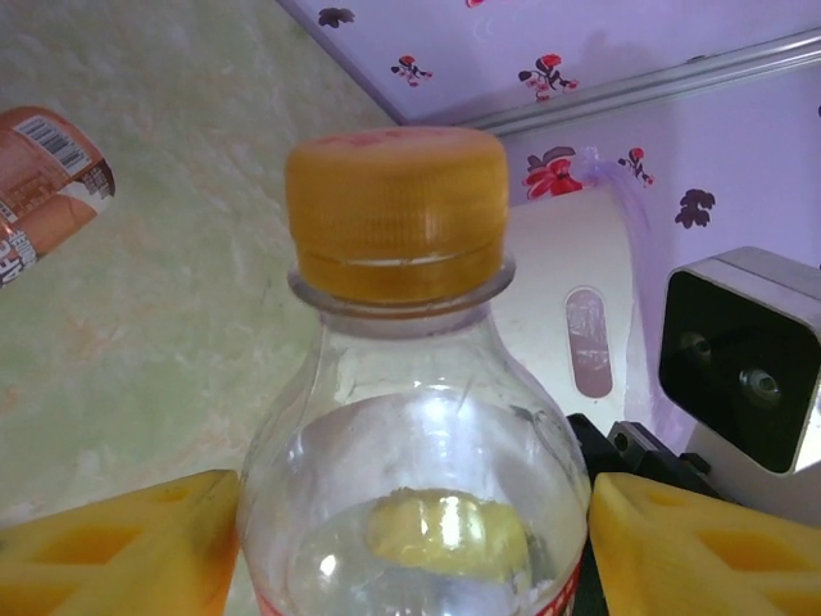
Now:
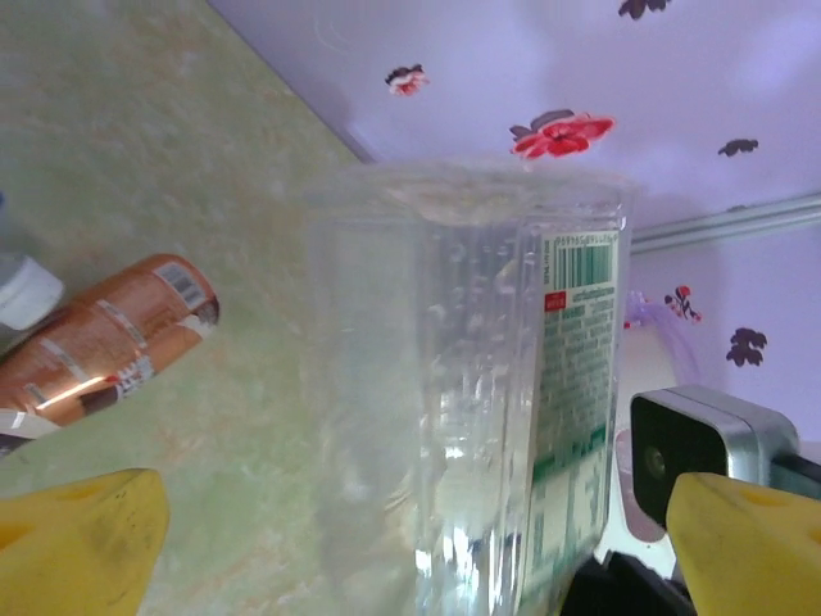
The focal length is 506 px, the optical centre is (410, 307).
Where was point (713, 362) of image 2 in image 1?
[664, 224]
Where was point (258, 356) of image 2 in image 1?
[179, 236]
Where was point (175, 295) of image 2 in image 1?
[46, 157]
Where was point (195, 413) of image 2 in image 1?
[110, 301]
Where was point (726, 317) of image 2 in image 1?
[677, 180]
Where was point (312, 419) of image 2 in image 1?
[251, 302]
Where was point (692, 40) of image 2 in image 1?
out of view
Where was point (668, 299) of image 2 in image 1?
[622, 162]
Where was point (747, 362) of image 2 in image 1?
[694, 224]
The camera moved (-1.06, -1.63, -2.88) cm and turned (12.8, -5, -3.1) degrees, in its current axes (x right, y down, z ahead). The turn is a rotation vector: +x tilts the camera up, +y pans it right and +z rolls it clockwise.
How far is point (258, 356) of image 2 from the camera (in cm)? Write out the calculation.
In image 1: (179, 236)
Lens distortion: small
Without the rotation = (179, 236) rotated by (-12.8, 5, 3.1) degrees = (233, 339)
Shift in x = 233 - 258 = -25 px
Pixels from centre = 233 - 410 = -177 px
Depth = (focal length · move right - pixels from centre · move ahead) / shift = (506 · (-1.06) - (-177) · (-2.88)) / (-25) = (-536.36 - 509.76) / (-25) = -1046.12 / (-25) = 41.8 cm
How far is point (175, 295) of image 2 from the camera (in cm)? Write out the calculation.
In image 1: (46, 157)
Lens distortion: small
Without the rotation = (46, 157) rotated by (-12.8, 5, 3.1) degrees = (127, 263)
Shift in x = 127 - 175 = -48 px
Pixels from centre = 127 - 410 = -283 px
Depth = (focal length · move right - pixels from centre · move ahead) / shift = (506 · (-1.06) - (-283) · (-2.88)) / (-48) = (-536.36 - 815.04) / (-48) = -1351.4 / (-48) = 28.2 cm
